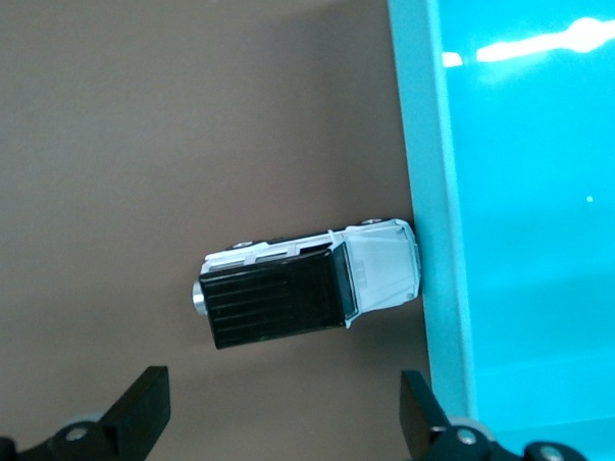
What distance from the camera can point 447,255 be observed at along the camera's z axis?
0.548ft

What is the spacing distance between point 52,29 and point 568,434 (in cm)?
41.6

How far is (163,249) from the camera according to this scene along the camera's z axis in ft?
0.833

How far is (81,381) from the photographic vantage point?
26.7cm

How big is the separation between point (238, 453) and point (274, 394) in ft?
0.171

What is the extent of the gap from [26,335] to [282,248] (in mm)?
187

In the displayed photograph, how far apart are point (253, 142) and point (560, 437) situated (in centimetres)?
28.1

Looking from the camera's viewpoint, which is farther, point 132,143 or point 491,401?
point 491,401

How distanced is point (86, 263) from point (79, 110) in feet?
0.314

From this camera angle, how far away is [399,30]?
0.209 m

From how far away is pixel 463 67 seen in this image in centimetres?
23.6

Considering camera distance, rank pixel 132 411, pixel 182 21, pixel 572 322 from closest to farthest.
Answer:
1. pixel 132 411
2. pixel 182 21
3. pixel 572 322

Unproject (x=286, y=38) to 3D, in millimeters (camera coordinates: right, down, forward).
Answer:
(-13, -114, 235)

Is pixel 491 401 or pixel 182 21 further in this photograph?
pixel 491 401

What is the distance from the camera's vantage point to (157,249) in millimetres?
254

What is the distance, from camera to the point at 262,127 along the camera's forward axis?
0.795 ft

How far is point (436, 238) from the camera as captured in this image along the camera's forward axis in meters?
0.188

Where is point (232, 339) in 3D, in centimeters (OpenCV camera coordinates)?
(-4.0, 5.8, 21.1)

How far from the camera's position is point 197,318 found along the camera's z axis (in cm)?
26.0

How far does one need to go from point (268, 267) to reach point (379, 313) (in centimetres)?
9.3

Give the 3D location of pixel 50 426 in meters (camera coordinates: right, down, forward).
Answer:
(-0.178, 0.136, 0.272)

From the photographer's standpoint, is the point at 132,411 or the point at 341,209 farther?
the point at 341,209

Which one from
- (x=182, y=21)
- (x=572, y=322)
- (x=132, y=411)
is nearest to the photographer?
(x=132, y=411)
